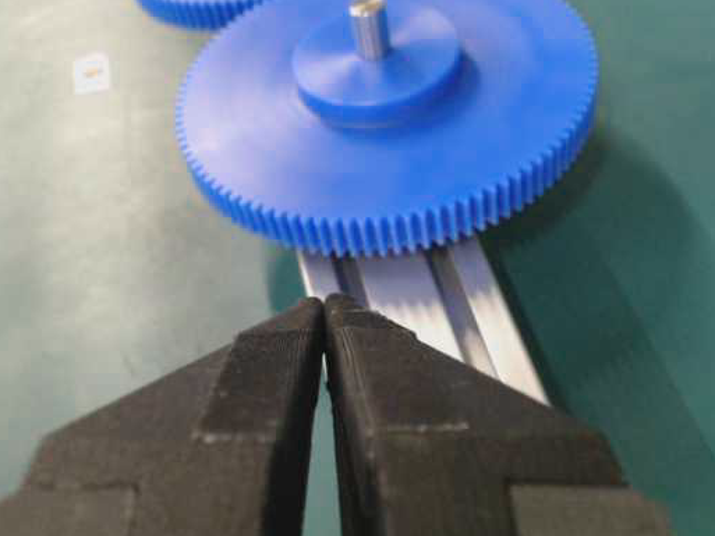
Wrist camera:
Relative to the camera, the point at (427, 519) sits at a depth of seven centimetres.
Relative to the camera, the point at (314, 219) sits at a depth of twenty-eight centimetres.
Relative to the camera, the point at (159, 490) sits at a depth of seven centimetres.
